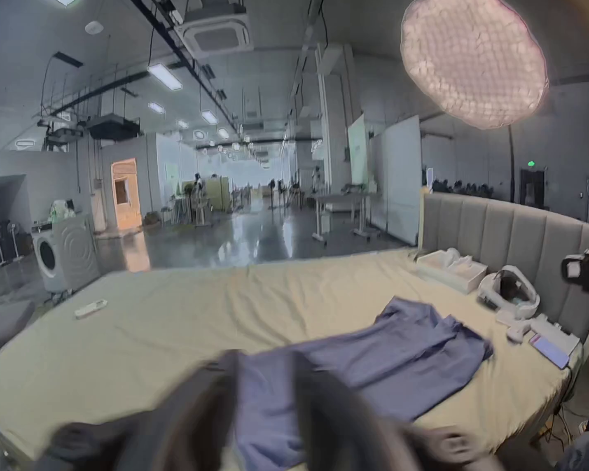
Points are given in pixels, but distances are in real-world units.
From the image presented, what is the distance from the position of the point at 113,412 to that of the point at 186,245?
372.7 cm

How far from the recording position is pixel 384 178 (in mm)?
3874

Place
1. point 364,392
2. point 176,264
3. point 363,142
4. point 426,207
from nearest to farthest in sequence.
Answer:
point 364,392, point 426,207, point 176,264, point 363,142

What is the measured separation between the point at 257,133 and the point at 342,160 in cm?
297.5

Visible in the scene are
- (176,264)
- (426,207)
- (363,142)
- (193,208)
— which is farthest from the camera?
(193,208)

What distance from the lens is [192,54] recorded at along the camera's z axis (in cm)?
285.3

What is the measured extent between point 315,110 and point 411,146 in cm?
460.3

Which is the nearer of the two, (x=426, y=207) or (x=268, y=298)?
(x=268, y=298)

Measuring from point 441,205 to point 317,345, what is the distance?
106.1 centimetres

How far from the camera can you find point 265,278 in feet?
3.240

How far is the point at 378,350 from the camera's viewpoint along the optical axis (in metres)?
0.507

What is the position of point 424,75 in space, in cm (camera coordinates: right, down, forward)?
(78.9, -95.3, 105.2)

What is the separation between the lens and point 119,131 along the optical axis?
5.058 metres

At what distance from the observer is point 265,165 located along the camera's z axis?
22.481 feet

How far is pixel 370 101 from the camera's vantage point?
18.773 feet

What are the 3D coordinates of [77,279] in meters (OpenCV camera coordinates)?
(-2.321, 0.439, 1.741)

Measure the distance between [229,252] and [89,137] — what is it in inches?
251.98

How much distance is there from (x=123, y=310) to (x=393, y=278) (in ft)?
3.585

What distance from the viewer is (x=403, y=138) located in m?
2.994

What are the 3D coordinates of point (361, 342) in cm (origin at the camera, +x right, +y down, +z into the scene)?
(17.6, 26.9, 54.3)

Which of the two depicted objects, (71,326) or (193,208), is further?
(193,208)

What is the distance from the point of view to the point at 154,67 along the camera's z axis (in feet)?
10.000
